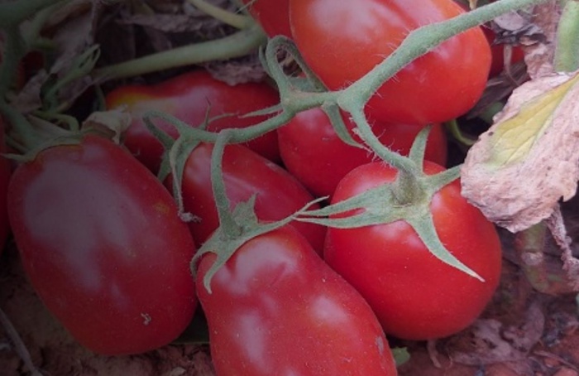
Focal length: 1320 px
The span of the plum tomato at (102, 246) from edge to edge is 47 millimeters.
Between the green calyx at (397, 206) and the green stem at (188, 55), the greater distance from the camera belongs to the green stem.
Measured from the camera, the plum tomato at (102, 246) is 378 millimeters away.
